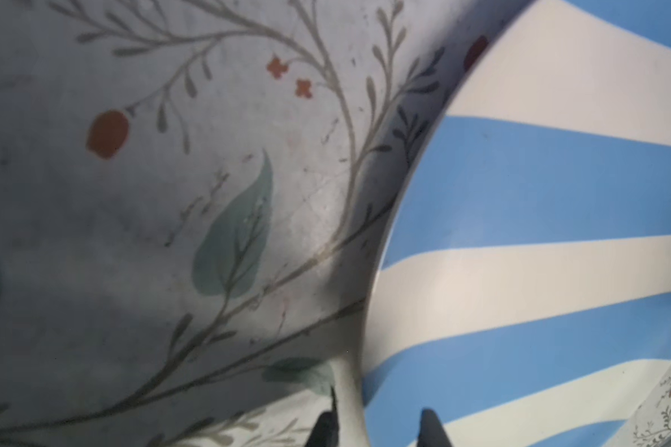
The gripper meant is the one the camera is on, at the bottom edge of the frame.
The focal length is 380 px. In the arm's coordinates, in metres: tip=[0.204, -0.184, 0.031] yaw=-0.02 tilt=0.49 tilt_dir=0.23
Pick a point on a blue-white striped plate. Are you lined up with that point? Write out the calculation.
Blue-white striped plate: pixel (561, 239)
Going straight down, the gripper lands at: (339, 379)
Error right in the picture ≈ 0.074 m
Error up in the picture ≈ 0.030 m
Picture right, in the arm's axes = (cos(yaw), sin(yaw)) = (cos(-0.02), sin(-0.02)) = (1.000, -0.020)
Picture up, in the arm's axes = (-sin(yaw), cos(yaw)) = (0.020, 1.000)
Move = error right × picture right + error up × picture up = 0.074 × (1.000, -0.020) + 0.030 × (0.020, 1.000) = (0.075, 0.029) m
Goal = tip + move = (0.204, -0.184) + (0.075, 0.029) = (0.279, -0.155) m
Length of the move = √(0.075² + 0.029²) = 0.080 m
Lined up (within 0.02 m)? 0.080 ≥ 0.02, so no
